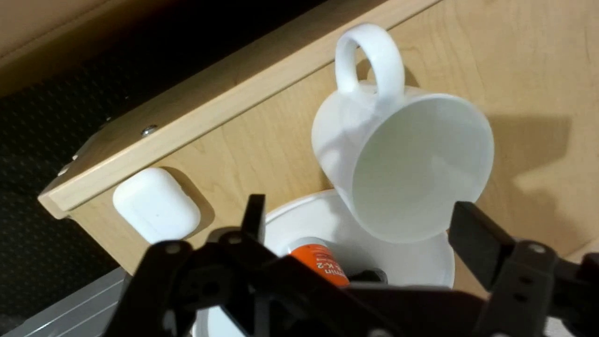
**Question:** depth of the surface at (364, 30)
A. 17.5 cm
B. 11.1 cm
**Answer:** A

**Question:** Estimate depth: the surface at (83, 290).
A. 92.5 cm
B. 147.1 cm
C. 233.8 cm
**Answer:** A

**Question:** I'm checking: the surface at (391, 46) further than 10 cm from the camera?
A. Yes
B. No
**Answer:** A

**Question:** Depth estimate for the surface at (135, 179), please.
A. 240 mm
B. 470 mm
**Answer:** A

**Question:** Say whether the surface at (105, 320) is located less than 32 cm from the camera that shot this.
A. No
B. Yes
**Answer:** A

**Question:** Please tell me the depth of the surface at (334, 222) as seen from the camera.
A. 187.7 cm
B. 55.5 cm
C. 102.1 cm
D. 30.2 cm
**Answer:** D

